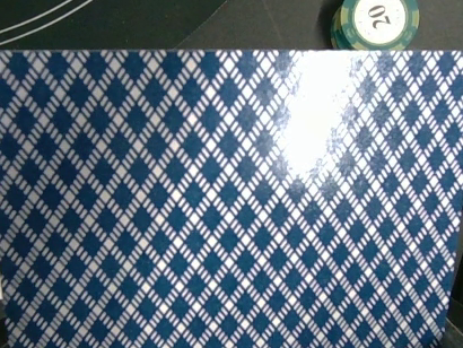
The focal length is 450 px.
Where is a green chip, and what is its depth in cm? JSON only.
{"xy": [378, 18], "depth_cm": 21.9}
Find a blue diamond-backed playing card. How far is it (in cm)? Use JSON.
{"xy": [226, 225], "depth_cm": 5.6}
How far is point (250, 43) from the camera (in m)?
0.234
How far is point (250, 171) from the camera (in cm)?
5.4
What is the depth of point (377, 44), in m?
0.220
